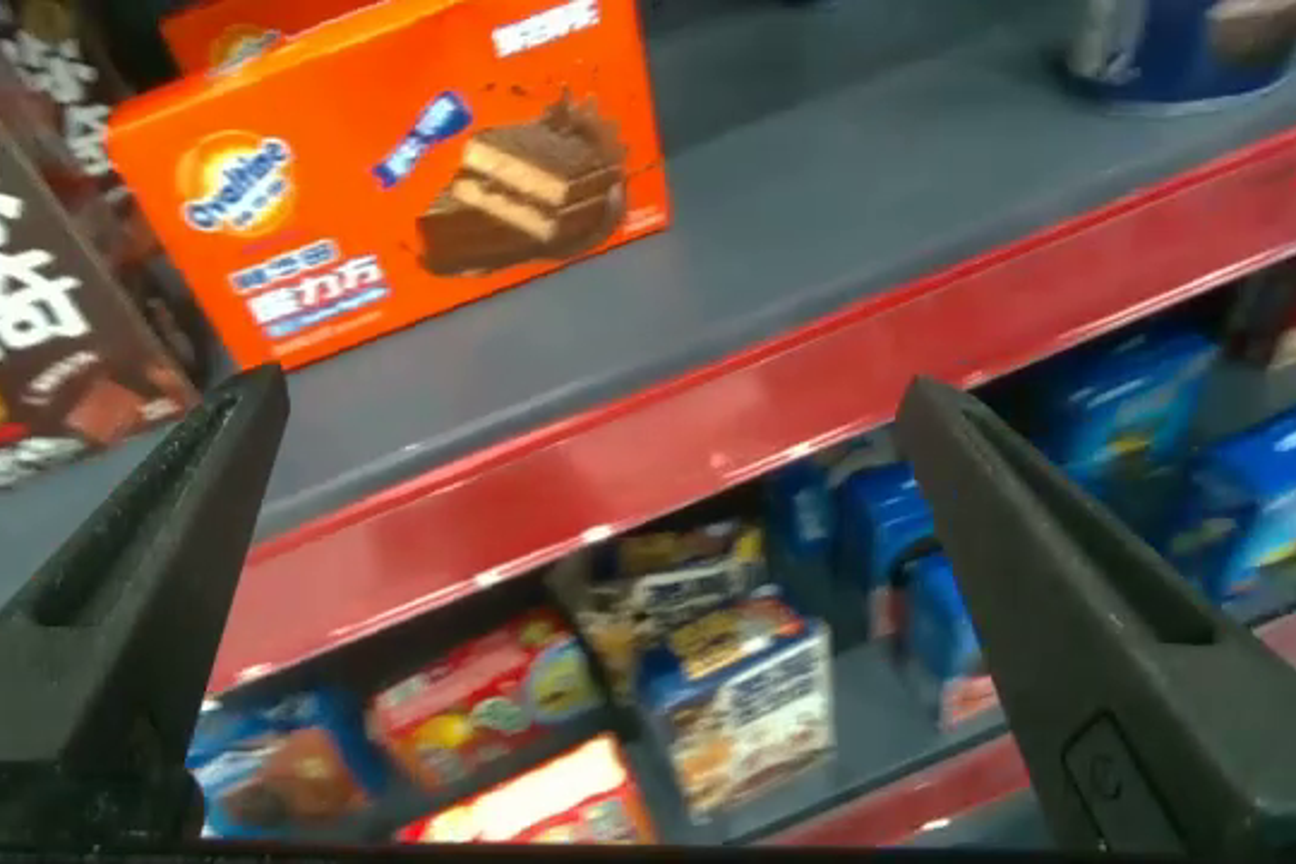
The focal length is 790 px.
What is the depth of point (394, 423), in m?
0.27
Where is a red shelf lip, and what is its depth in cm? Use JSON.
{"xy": [543, 493], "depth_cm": 24.7}
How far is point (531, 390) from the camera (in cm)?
25.9
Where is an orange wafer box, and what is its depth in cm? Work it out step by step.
Location: (390, 166)
Edge pixels: (168, 249), (643, 68)
Apparent size = sqrt((643 - 168)**2 + (249 - 68)**2) = 508 px
Physical size ~ 17.0 cm
Depth = focal length * physical size / apparent size = 790 * 17.0 / 508 = 26.4 cm
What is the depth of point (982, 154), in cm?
29.3
